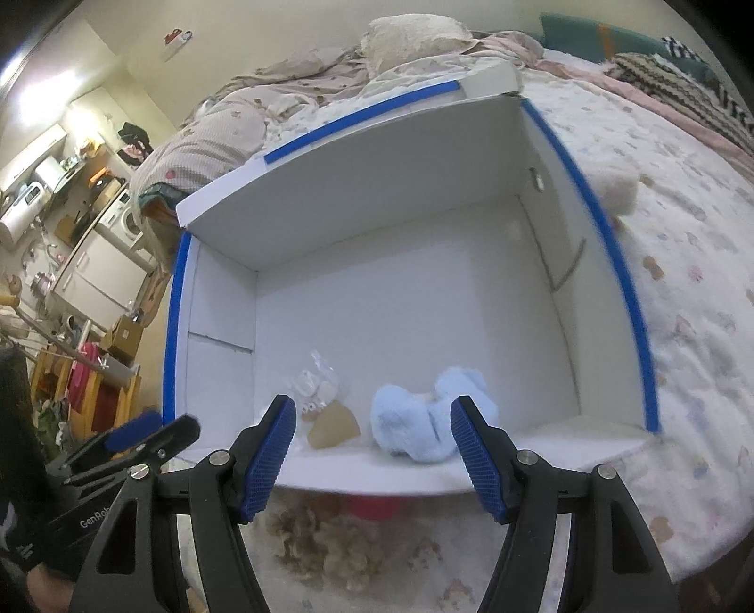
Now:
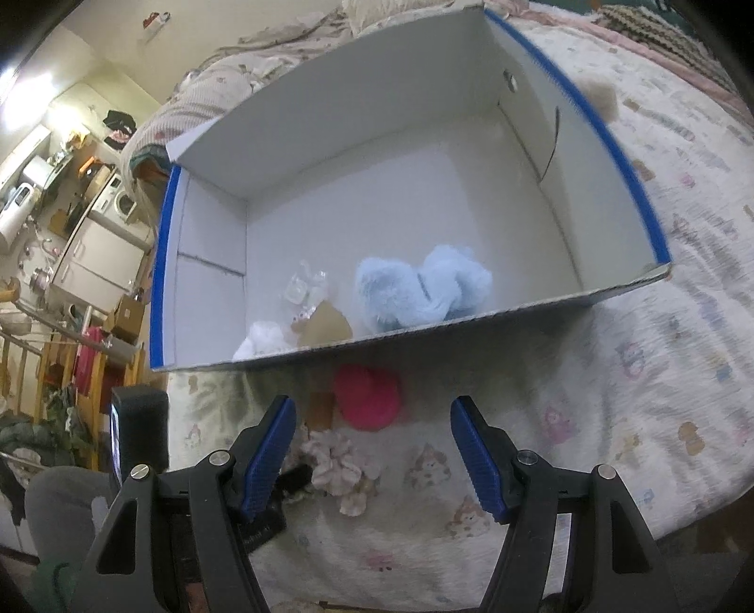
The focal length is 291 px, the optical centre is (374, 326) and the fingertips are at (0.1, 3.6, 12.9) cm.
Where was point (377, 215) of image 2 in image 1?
[390, 317]
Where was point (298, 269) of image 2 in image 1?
[309, 360]
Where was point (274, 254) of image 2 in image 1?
[284, 338]
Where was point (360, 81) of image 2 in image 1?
[382, 167]
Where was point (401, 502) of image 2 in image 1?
[398, 581]
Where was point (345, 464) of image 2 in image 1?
[352, 553]
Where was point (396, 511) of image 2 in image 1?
[393, 588]
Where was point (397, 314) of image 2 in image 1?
[408, 450]
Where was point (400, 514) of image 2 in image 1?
[397, 591]
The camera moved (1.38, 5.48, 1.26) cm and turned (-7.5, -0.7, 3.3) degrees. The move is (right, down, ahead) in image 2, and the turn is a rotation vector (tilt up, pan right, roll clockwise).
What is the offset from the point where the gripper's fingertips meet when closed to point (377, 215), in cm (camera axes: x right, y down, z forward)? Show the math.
Match in image 1: (390, 317)
Lens distortion: too large to triangulate
Estimated depth ≈ 25.1 cm
Right of the camera ≈ 0.2 cm
Down from the camera ≈ -10.1 cm
Offset = (right, down, depth) - fingertips = (0.2, -10.1, 25.1) - (0.1, 3.6, 12.9) = (0.1, -13.7, 12.2) cm
Between the fingers? no
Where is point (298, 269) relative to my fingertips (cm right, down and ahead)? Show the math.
Match in image 1: (309, 360)
Lens distortion: small
Corrected for the turn = (309, 360) rotated by (7.5, 0.7, -3.3) degrees = (314, 325)
Disparity in y = 325 - 269 = 56 px
Pixels from centre = 325 - 326 = -1 px
Depth = (focal length · move down - pixels from centre · move ahead) / disparity = (291 · 5.48 - (-1) · 1.26) / 56 = (1594.68 - (-1.26)) / 56 = 1595.94 / 56 = 28.5 cm
Right of the camera ≈ -7.8 cm
Down from the camera ≈ -5.8 cm
Offset = (right, down, depth) - fingertips = (-7.8, -5.8, 28.5) - (0.1, 3.6, 12.9) = (-7.9, -9.4, 15.6) cm
Between the fingers? no
